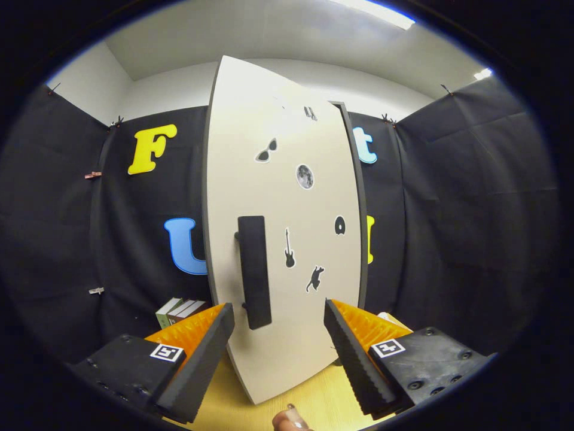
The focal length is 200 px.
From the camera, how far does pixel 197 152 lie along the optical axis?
2.499 ft

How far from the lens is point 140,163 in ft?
2.317

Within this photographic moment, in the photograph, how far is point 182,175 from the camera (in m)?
0.740

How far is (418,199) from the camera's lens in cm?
94.0

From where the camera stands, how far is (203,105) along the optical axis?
2.750 feet

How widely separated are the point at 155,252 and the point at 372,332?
0.849m

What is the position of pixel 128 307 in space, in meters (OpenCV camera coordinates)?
(-0.744, 0.493, 0.588)

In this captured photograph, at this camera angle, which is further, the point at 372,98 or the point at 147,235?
the point at 372,98

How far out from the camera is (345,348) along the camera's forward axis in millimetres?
88

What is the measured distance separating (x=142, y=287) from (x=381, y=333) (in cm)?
93.2

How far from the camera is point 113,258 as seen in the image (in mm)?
613

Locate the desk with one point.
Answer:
(308, 400)

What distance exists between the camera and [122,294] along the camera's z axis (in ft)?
1.929

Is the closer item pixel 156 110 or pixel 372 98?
pixel 156 110

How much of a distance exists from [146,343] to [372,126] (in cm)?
136.4

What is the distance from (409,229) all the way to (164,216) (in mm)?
1251

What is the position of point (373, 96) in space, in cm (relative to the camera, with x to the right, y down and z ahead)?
(65.4, -102.2, 109.0)

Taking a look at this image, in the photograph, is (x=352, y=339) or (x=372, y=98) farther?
(x=372, y=98)
